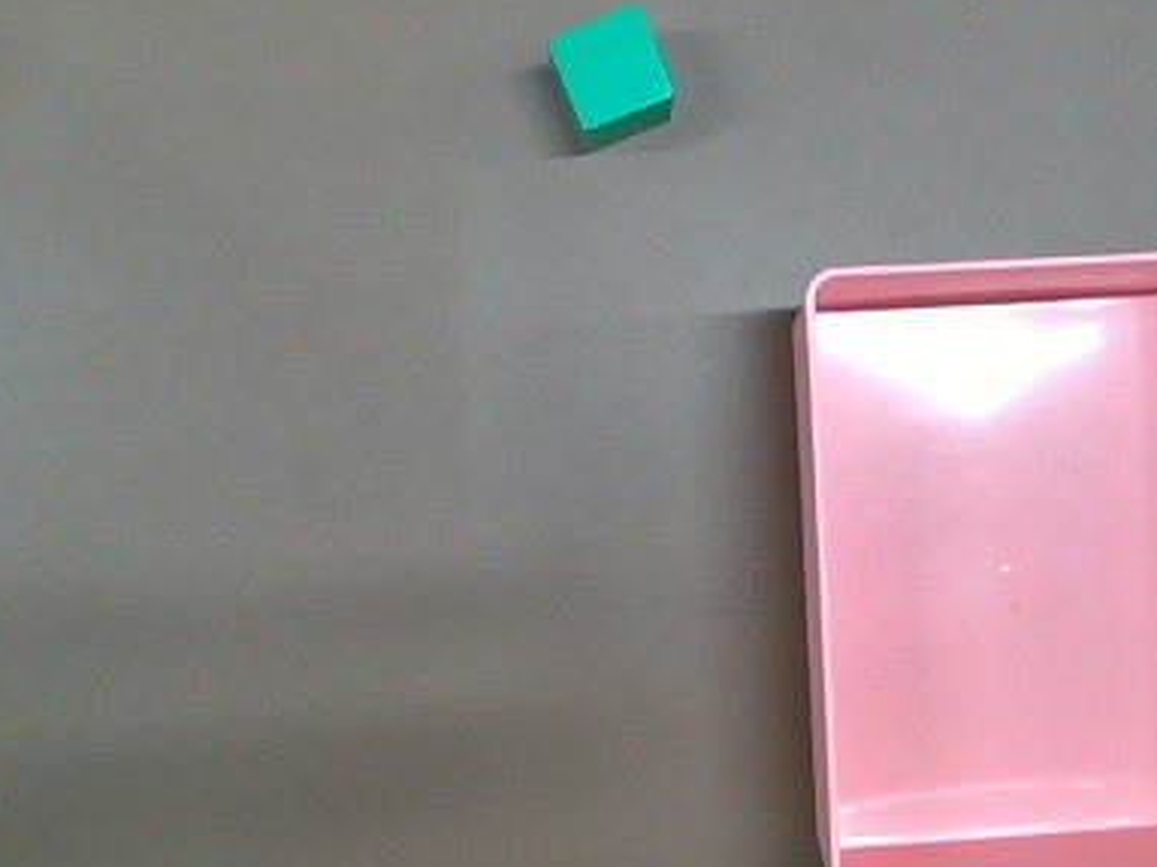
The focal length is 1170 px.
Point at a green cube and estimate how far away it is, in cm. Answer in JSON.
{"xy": [608, 67], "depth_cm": 57.2}
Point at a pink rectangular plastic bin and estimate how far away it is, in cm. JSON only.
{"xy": [1064, 454], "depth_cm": 63.8}
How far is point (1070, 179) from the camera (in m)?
0.625
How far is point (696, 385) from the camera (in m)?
0.630
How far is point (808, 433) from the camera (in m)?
0.584
